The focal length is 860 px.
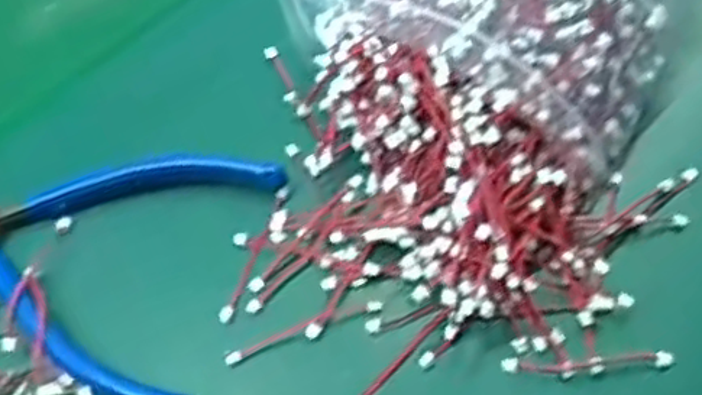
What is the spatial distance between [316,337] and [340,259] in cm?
3.0

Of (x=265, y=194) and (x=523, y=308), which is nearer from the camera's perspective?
(x=523, y=308)

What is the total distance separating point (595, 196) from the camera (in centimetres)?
31.8

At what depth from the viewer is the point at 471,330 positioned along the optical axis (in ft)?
0.98

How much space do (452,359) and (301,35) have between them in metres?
0.15

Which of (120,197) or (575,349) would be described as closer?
(575,349)

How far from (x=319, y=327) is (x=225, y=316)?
0.116 feet

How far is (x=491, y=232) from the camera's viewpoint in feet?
0.95

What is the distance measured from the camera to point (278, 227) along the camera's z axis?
33.3 centimetres

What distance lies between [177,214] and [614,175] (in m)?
0.17

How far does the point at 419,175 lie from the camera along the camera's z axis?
0.32m

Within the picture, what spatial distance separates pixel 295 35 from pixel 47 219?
0.12 metres

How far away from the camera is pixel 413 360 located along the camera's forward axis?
300 millimetres

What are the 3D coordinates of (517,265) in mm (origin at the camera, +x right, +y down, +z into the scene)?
(57, 23, 289)

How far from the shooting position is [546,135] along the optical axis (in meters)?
0.30

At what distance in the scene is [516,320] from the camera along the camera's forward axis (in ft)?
0.97

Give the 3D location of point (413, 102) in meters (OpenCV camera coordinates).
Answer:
(0.023, -0.035, 0.313)

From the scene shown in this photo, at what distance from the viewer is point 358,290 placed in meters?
0.32

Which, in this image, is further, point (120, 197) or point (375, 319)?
point (120, 197)

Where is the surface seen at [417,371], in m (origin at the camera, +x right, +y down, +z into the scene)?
(0.023, 0.061, 0.300)
